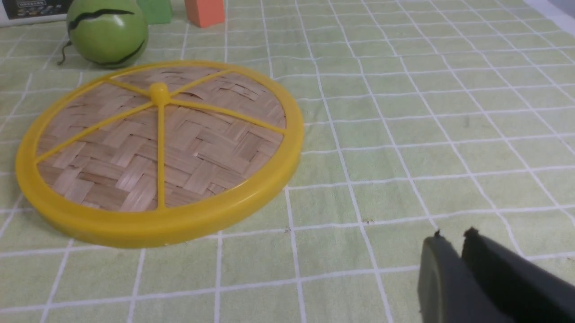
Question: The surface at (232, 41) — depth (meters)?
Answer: approximately 0.50 m

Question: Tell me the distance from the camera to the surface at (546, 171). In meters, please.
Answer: approximately 0.33 m

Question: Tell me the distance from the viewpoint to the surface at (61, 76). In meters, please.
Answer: approximately 0.43 m

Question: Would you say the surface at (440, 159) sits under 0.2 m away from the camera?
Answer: nope

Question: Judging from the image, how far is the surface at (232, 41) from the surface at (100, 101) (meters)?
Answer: approximately 0.20 m

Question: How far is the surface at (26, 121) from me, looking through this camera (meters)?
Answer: approximately 0.37 m

